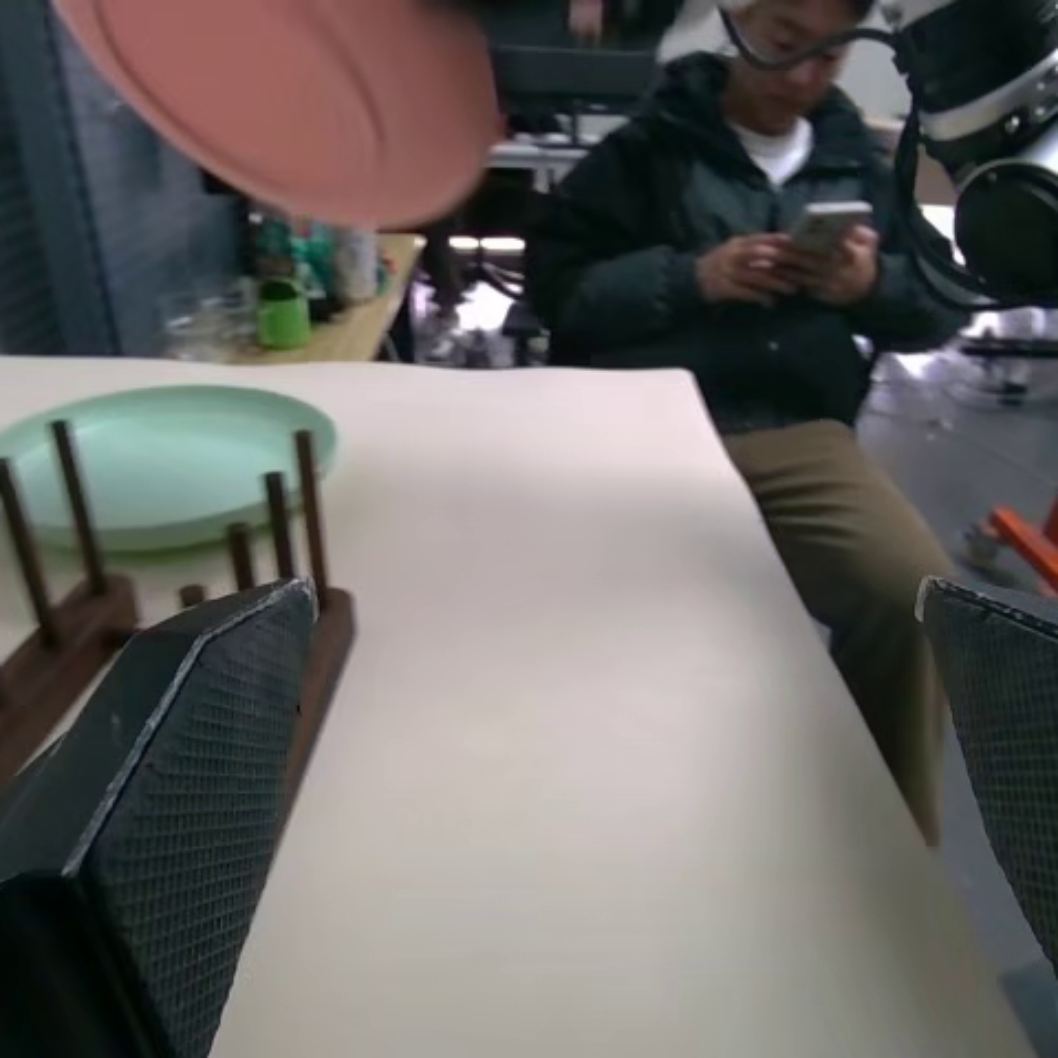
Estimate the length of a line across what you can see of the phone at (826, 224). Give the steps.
Real span ≈ 8.0 cm
Opposite edges: (799, 247), (855, 201)
Span in the image = √((855 − 799)² + (247 − 201)²) = 72 px
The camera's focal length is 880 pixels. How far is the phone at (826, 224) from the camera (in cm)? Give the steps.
Depth = focal length × real span / span in the image = 880 × 8.0 / 72 = 97.8 cm
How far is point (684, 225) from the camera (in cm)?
114.1
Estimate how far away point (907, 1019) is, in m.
0.233
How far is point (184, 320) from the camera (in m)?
1.174
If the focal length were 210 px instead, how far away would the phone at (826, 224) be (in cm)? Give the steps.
Depth = focal length × real span / span in the image = 210 × 8.0 / 72 = 23.3 cm
